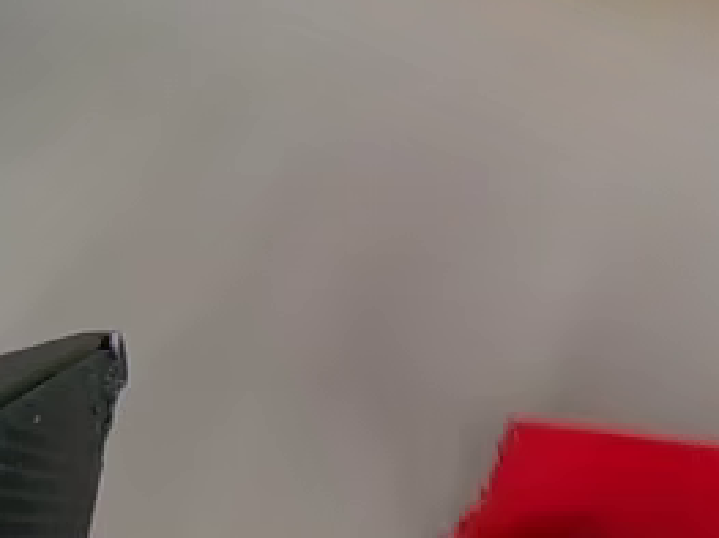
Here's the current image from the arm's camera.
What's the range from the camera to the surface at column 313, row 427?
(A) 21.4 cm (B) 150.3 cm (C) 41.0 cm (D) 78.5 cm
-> (A)
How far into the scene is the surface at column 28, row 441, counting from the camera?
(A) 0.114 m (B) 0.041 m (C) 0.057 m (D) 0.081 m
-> (D)
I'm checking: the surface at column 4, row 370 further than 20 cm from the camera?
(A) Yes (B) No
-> (B)
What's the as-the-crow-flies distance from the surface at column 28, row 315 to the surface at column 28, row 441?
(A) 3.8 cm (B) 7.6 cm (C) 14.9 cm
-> (C)
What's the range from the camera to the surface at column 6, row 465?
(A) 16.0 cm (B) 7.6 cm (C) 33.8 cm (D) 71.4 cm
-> (B)
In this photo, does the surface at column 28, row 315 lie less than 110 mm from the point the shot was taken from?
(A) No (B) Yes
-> (A)
